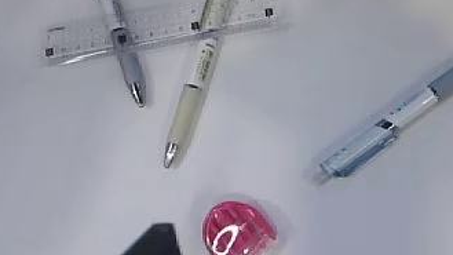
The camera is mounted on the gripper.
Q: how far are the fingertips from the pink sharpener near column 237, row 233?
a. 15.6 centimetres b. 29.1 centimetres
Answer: b
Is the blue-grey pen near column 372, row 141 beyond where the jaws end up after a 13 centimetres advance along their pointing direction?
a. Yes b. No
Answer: a
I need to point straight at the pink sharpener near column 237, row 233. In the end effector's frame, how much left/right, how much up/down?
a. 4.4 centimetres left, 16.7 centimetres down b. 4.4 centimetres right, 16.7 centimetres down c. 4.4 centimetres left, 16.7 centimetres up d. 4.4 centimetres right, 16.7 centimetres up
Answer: a
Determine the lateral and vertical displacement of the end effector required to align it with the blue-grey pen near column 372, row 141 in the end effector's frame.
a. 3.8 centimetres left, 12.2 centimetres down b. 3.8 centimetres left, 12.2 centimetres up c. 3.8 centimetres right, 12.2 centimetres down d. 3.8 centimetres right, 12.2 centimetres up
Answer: c
